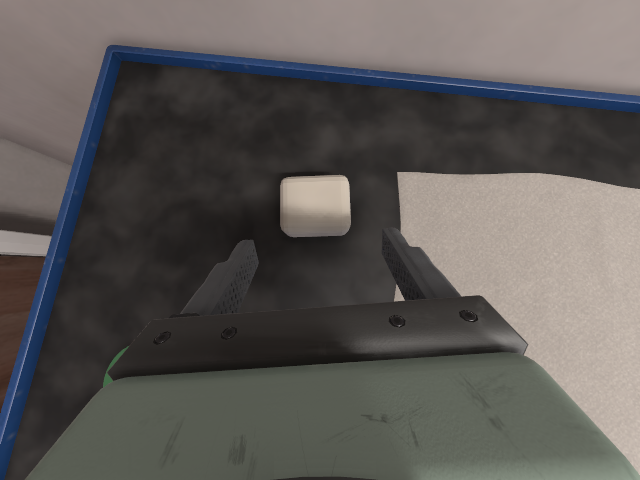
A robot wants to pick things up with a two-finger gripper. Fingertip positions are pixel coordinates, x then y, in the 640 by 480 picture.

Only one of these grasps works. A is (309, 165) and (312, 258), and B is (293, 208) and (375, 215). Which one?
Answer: A

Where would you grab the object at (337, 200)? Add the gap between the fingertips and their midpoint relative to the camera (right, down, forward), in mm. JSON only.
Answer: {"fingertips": [[274, 211], [360, 209]], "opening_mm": 80, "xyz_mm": [-3, -28, 216]}

